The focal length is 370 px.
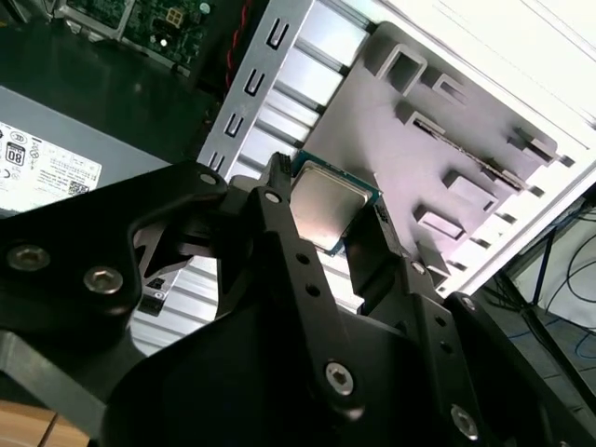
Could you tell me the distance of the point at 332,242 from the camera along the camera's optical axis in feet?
0.511

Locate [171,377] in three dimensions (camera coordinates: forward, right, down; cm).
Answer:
(5.8, -2.0, 2.5)

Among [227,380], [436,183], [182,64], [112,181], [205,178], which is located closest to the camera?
[227,380]

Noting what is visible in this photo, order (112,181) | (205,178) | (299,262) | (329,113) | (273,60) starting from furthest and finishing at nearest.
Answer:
(329,113) > (112,181) > (273,60) > (205,178) > (299,262)

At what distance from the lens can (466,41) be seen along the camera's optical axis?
0.308m

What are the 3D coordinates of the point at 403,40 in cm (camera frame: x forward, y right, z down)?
(29.5, 8.6, -14.6)

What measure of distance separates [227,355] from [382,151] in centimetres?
32.0

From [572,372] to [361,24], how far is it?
1.247 m

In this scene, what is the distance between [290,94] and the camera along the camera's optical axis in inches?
13.10

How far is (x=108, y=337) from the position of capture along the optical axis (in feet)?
0.210

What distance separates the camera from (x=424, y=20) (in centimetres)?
29.9

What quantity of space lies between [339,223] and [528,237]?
1.214 feet

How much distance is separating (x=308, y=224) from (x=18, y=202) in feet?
0.574

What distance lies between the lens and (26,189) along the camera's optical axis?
205 mm

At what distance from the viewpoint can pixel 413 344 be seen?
3.44 inches

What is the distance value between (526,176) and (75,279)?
0.419 m

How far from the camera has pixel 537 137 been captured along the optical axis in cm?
34.2

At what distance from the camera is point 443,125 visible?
344 mm

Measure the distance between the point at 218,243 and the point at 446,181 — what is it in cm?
31.7

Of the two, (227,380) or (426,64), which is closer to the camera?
(227,380)

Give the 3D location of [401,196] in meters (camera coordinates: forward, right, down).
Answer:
(0.385, 0.109, -0.026)

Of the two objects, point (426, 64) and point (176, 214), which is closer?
point (176, 214)

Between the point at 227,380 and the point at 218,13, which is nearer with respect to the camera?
the point at 227,380
